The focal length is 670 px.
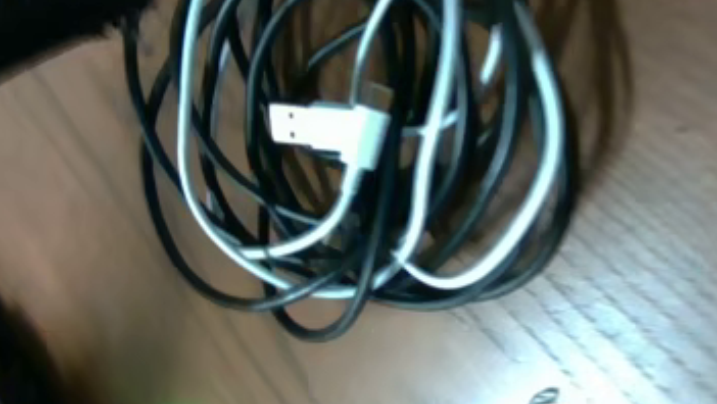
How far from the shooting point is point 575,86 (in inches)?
7.05

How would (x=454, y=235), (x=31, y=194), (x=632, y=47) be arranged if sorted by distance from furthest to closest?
(x=31, y=194) > (x=454, y=235) > (x=632, y=47)

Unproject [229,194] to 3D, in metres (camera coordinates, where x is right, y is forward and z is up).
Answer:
(-0.050, 0.271, 0.002)

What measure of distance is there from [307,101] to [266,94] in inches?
0.57

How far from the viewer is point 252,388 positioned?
0.884ft

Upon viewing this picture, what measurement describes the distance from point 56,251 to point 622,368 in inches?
11.66

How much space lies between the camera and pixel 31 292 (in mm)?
382

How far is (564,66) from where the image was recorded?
181mm

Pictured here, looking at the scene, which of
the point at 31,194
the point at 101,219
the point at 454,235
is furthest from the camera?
the point at 31,194

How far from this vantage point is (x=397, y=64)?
0.669ft

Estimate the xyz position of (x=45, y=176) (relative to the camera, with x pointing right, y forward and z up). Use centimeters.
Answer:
(-16.0, 36.4, 1.3)

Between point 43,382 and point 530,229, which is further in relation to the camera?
point 43,382

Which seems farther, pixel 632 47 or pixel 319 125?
pixel 319 125

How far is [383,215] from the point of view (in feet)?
0.623

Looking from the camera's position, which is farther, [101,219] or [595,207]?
[101,219]

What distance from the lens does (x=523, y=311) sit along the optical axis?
0.191 meters

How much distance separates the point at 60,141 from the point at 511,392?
26.6cm

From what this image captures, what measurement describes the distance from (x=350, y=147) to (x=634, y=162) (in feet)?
0.258

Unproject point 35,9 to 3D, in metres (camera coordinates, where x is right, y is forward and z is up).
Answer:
(-0.053, 0.117, 0.032)

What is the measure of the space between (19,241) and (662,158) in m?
0.346

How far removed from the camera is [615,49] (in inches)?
6.74

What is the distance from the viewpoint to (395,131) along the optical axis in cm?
19.2
